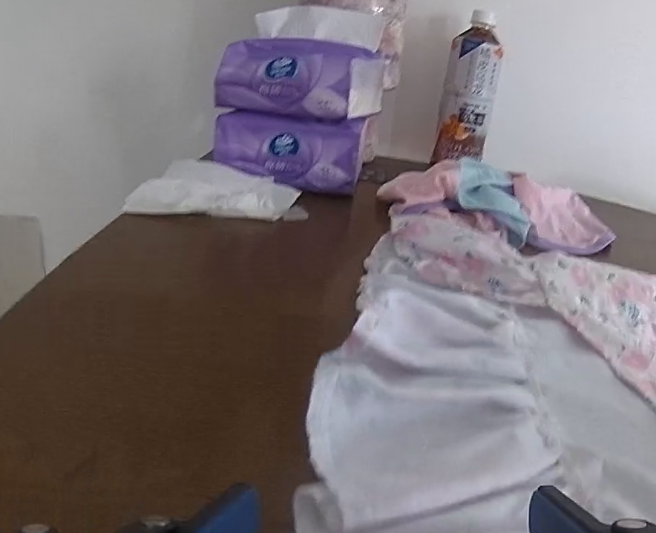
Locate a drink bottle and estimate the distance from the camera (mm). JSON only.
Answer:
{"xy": [470, 87], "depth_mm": 624}

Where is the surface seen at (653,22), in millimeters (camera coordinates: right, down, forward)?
(419, -355, 606)

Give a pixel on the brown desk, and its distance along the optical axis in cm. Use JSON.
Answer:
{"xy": [136, 347], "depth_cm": 26.8}

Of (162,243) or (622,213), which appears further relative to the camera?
(622,213)

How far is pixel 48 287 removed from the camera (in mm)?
320

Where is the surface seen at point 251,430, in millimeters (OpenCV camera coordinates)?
(-32, 67, 220)

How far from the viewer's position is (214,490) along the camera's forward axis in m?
0.19

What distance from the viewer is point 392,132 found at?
725mm

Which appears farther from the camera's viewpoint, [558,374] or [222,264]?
[222,264]

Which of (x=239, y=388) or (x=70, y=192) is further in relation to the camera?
(x=70, y=192)

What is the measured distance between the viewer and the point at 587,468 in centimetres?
19.9

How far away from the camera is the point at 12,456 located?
19.1 cm

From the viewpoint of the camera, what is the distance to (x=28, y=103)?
0.78m

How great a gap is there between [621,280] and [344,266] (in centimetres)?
19.3

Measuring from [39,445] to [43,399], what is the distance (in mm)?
31

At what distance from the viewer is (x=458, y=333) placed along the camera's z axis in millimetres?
276

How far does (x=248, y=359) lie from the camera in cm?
26.8

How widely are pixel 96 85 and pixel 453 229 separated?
25.13 inches

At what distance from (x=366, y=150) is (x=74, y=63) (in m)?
0.49
